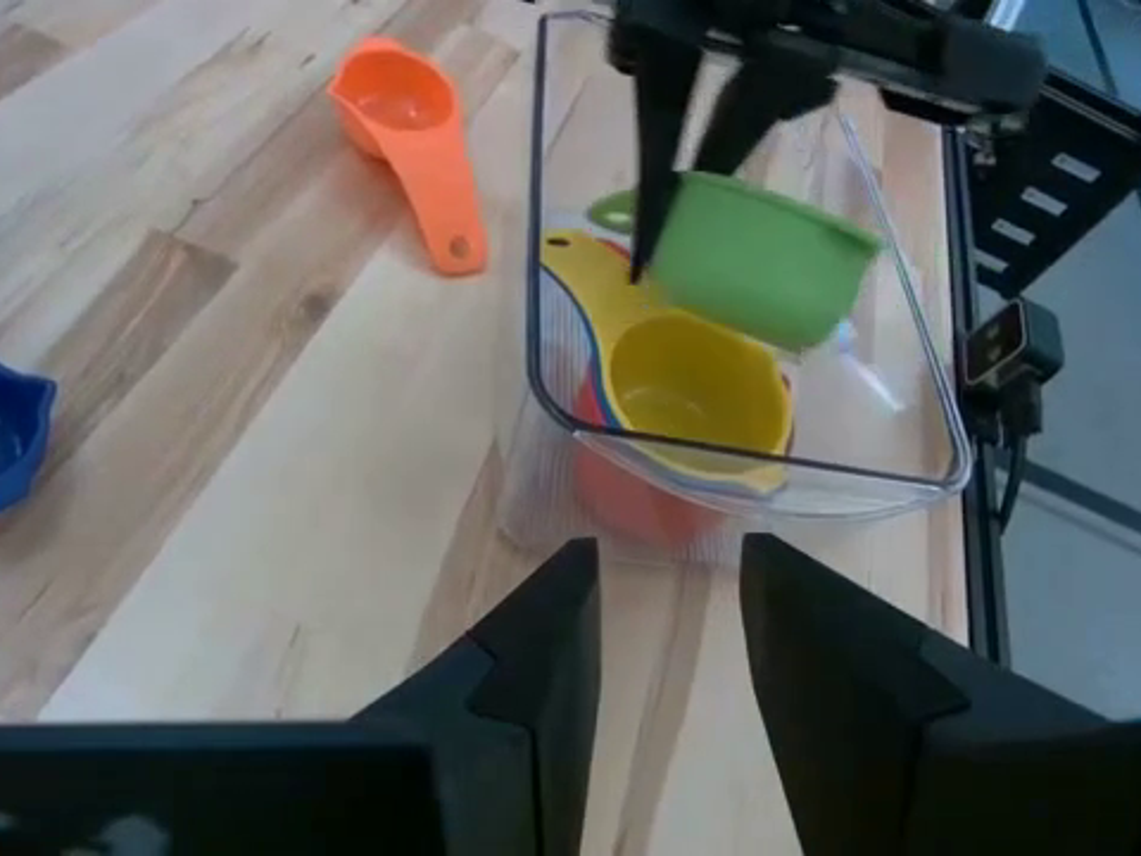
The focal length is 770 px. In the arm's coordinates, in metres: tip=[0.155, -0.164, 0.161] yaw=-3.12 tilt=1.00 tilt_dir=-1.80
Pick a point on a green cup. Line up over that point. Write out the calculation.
Green cup: at (766, 253)
Spot straight below the gripper: (436, 790)
Offset right in the image ≈ 0.062 m
Offset up in the image ≈ 0.136 m
Image right, in the arm's axes = (cos(yaw), sin(yaw)) = (cos(-3.12), sin(-3.12)) = (-1.000, -0.022)
Image up, in the arm's axes = (-sin(yaw), cos(yaw)) = (0.022, -1.000)
Move = offset right * image right + offset up * image up = 0.062 * (-1.000, -0.022) + 0.136 * (0.022, -1.000) = (-0.059, -0.137) m
Goal = tip + move = (0.155, -0.164) + (-0.059, -0.137) = (0.096, -0.301) m
Length of the move = sqrt((-0.059)^2 + (-0.137)^2) = 0.149 m
Lined up before the move (within 0.02 m)? 0.149 >= 0.02, so no
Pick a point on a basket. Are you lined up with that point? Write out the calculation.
Basket: at (913, 379)
Spot straight below the gripper: (436, 790)
Offset right in the image ≈ 0.248 m
Offset up in the image ≈ 0.232 m
Image right, in the arm's axes = (cos(yaw), sin(yaw)) = (cos(-3.12), sin(-3.12)) = (-1.000, -0.022)
Image up, in the arm's axes = (-sin(yaw), cos(yaw)) = (0.022, -1.000)
Move = offset right * image right + offset up * image up = 0.248 * (-1.000, -0.022) + 0.232 * (0.022, -1.000) = (-0.243, -0.237) m
Goal = tip + move = (0.155, -0.164) + (-0.243, -0.237) = (-0.088, -0.401) m
Length of the move = sqrt((-0.243)^2 + (-0.237)^2) = 0.339 m
Lined up (within 0.02 m)? 0.339 >= 0.02, so no
